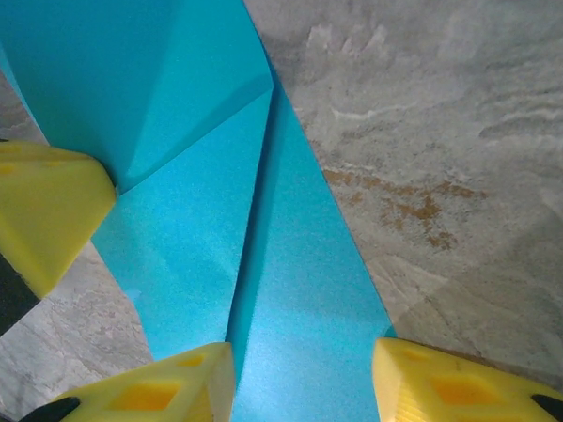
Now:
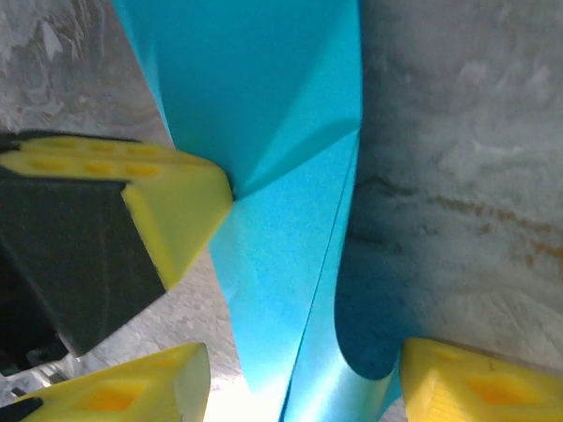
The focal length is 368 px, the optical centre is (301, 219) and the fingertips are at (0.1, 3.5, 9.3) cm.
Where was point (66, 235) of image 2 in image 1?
out of view
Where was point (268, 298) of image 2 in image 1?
[184, 294]
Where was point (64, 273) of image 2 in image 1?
out of view
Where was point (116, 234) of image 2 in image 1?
out of view
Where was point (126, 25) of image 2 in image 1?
out of view
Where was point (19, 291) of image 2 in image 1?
out of view
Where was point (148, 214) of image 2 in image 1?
[4, 222]
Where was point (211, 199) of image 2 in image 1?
[88, 194]
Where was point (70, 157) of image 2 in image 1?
out of view
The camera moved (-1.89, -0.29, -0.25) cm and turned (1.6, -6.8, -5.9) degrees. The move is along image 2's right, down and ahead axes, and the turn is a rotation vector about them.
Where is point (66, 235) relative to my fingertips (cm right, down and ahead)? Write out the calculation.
Match in image 1: out of view, so can't triangulate
Depth ≈ 9.3 cm
Right of the camera = (x − centre x) × depth / focal length = (66 − 301) × 9.3 / 368 = -5.9 cm
Down from the camera = (y − centre y) × depth / focal length = (235 − 219) × 9.3 / 368 = 0.4 cm
From the fingertips = (right, down, depth) − fingertips = (-5.9, 0.4, 9.3) − (0.1, 3.5, 9.3) = (-6.0, -3.1, 0.0) cm
Is that point where the fingertips would close? no
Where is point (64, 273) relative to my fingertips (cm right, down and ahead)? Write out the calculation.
Match in image 1: out of view, so can't triangulate
Depth ≈ 9.6 cm
Right of the camera = (x − centre x) × depth / focal length = (64 − 301) × 9.6 / 368 = -6.2 cm
Down from the camera = (y − centre y) × depth / focal length = (273 − 219) × 9.6 / 368 = 1.4 cm
From the fingertips = (right, down, depth) − fingertips = (-6.2, 1.4, 9.6) − (0.1, 3.5, 9.3) = (-6.3, -2.1, 0.3) cm
Is that point where the fingertips would close? no
